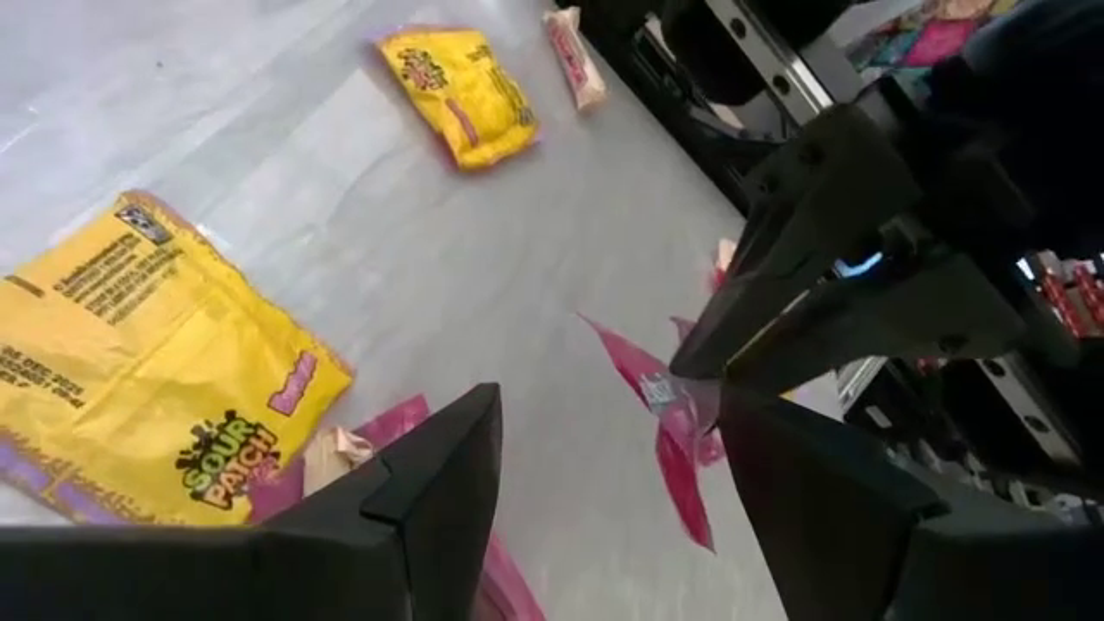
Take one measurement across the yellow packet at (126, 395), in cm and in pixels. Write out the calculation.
Actual size ~ 7.4 cm
Endpoints: (44, 499), (232, 263)
Apparent size = sqrt((232 - 44)**2 + (499 - 263)**2) = 302 px
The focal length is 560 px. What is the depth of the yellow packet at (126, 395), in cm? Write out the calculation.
Distance from the camera = focal length * actual size / apparent size = 560 * 7.4 / 302 = 13.7 cm
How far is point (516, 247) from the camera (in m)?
0.272
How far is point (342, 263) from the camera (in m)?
0.200
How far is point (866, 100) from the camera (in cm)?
13.8
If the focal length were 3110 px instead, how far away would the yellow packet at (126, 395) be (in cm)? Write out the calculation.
Distance from the camera = focal length * actual size / apparent size = 3110 * 7.4 / 302 = 76.2 cm
